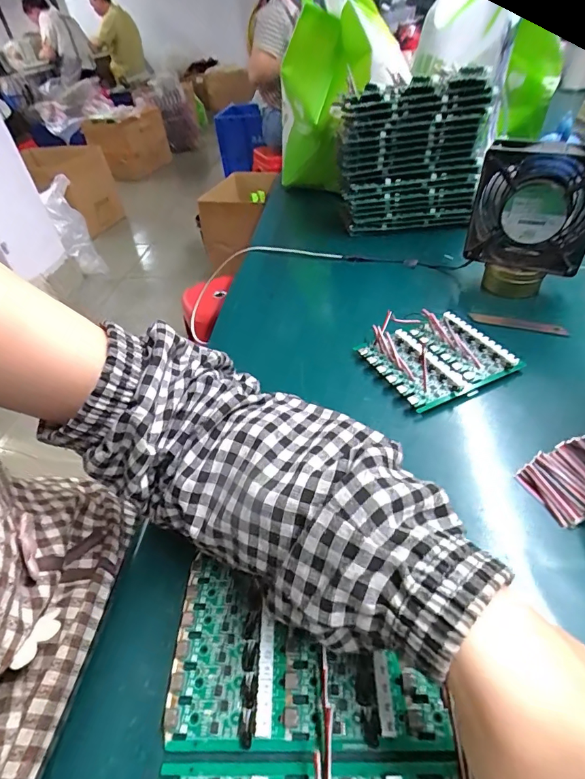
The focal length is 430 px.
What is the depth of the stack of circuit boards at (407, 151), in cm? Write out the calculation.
Opposite edges: (415, 77), (415, 229)
True size ≈ 20.1 cm
Size in pixels = 229 - 77 = 152 px
Distance from the camera = focal length · true size / size in pixels = 430 · 20.1 / 152 = 56.9 cm
